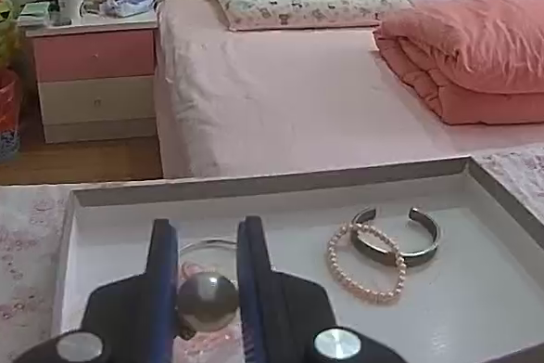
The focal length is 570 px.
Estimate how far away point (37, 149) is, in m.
2.055
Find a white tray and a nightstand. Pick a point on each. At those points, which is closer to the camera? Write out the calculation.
White tray: at (499, 303), depth ≈ 32.4 cm
Nightstand: at (94, 68), depth ≈ 201.1 cm
Depths: 32.4 < 201.1
Answer: white tray
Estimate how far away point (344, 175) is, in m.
0.433
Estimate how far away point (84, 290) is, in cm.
35.2
